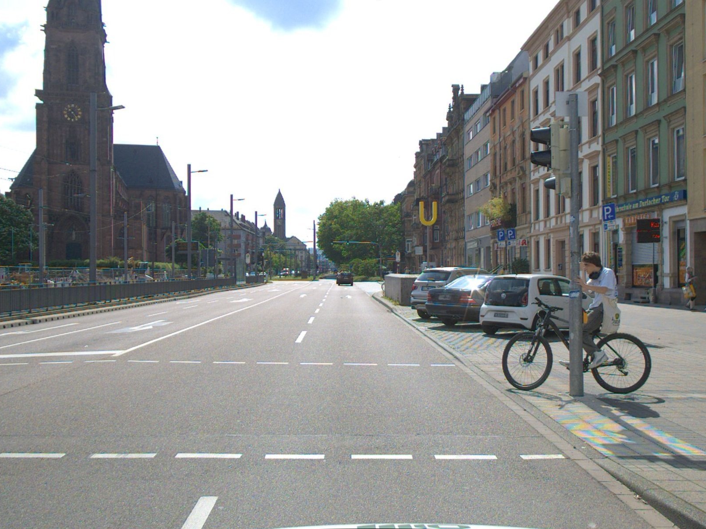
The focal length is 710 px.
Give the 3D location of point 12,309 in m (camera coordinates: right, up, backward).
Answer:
(-10.99, -1.38, -23.40)

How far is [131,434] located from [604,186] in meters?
34.6

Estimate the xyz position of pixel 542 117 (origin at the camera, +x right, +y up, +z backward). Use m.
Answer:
(12.98, 9.64, -48.41)

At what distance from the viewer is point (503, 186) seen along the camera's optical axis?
59.6m

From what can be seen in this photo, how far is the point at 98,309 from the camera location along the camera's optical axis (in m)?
30.7

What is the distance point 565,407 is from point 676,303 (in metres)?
24.0

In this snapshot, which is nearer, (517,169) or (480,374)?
(480,374)

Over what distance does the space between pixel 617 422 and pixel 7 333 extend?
58.5 feet

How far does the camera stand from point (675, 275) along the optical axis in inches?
1166

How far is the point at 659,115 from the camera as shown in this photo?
3068cm

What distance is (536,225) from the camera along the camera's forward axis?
50.3 metres

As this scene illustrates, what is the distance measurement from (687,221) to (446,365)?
20805 mm

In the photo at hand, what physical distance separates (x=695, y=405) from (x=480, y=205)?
62806mm

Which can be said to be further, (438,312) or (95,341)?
(438,312)

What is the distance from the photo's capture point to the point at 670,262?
98.2 ft

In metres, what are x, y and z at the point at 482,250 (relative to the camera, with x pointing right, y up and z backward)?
(12.56, 1.29, -68.39)

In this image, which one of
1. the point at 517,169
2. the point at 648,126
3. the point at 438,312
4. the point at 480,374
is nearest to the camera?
the point at 480,374

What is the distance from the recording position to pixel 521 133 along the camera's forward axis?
53.5 m

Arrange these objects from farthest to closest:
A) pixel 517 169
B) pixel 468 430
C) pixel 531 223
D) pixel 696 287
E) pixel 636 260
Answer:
1. pixel 517 169
2. pixel 531 223
3. pixel 636 260
4. pixel 696 287
5. pixel 468 430

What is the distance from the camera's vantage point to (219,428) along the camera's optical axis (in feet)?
22.4

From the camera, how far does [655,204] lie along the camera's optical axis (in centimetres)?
3120

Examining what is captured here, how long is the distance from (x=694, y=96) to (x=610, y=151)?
896 cm

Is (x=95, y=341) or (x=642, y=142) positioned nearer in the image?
(x=95, y=341)
